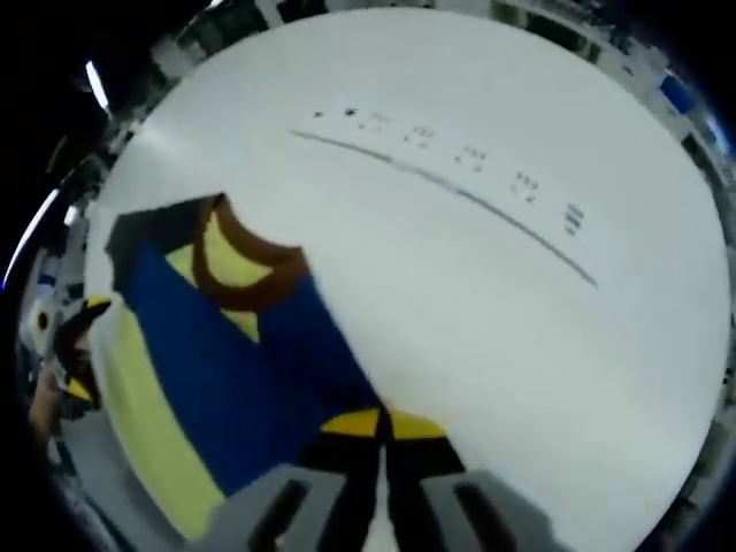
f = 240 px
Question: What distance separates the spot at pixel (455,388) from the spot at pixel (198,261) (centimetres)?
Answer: About 21.8 cm

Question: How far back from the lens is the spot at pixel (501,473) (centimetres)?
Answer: About 10.5 cm

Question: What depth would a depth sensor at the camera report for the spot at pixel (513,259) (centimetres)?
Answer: About 13.0 cm

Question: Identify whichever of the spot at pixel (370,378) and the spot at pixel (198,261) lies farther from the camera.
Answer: The spot at pixel (198,261)

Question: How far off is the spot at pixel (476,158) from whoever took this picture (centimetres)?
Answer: About 14.6 cm

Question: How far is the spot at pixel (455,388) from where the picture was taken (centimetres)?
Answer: About 12.2 cm

